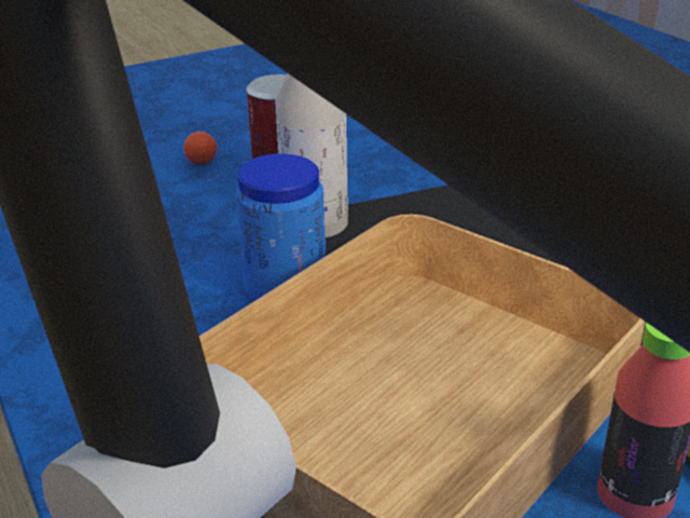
Taking 0.6 m as the threshold, is the ball near (199, 148) beyond it from the camera?
Answer: Yes.
The bin near (428, 372) is how far from the camera (m)? Leave out the unit.
Answer: 0.740
Depth estimate for the bottle near (649, 428), please. Give it in m. Leave out the unit.
Answer: 0.566
Compare the depth of the jar near (279, 220) and the point at (371, 468); which is closer to the camera?
Answer: point at (371, 468)
Can you tell how far the point at (321, 33) is from the camera (m)? Leave out the unit.
Answer: 0.236
At what distance from the camera does the point at (475, 227) appear (m)? Leave out the unit.
Answer: 0.949
What distance separates the point at (486, 157) from the camera (m)? Leave out the unit.
Answer: 0.230
